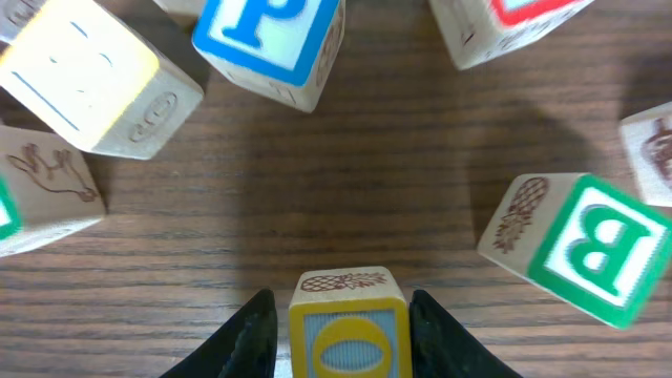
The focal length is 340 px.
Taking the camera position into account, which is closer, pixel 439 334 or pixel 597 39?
pixel 439 334

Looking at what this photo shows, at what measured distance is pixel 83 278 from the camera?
4.32 inches

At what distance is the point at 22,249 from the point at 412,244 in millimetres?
117

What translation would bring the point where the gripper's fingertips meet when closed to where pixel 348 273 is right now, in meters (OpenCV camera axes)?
(0.004, -0.009, 0.005)

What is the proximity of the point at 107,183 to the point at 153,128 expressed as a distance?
0.029 meters

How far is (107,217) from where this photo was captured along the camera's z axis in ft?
0.360

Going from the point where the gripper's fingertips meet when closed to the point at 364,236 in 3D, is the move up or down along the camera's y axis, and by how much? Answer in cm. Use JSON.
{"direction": "up", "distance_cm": 1.8}

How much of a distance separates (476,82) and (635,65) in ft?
0.167

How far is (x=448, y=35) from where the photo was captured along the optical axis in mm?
105

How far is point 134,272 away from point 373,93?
3.79 inches

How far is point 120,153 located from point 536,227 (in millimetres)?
113

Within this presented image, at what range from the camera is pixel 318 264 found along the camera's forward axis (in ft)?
0.363

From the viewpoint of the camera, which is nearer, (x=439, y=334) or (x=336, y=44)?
(x=439, y=334)

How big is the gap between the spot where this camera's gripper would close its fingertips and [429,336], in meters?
0.031

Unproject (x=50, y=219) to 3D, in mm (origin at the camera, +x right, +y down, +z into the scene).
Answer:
(-77, 8, 90)

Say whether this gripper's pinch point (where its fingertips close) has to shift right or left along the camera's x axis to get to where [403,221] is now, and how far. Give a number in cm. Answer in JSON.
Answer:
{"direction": "right", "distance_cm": 2.2}

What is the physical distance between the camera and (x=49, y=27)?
0.078 m

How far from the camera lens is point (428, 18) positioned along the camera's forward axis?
110 mm

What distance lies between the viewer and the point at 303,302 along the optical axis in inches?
3.10

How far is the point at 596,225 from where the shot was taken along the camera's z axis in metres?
0.081

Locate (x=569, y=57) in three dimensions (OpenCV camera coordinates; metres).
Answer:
(0.074, -0.042, 0.108)

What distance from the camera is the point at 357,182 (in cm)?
11.0

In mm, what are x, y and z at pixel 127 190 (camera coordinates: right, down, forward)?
(-68, 0, 109)

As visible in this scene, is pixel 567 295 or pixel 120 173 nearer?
pixel 567 295
